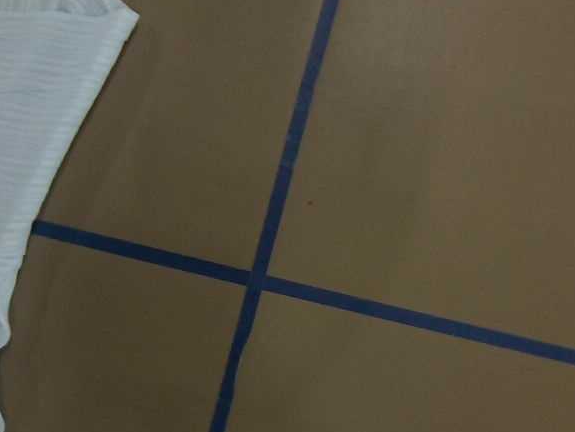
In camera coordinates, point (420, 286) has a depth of 30.0 centimetres.
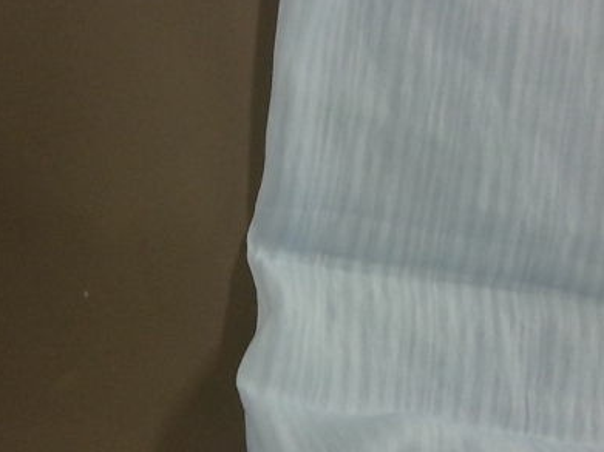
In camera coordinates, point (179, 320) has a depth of 19.9 centimetres.
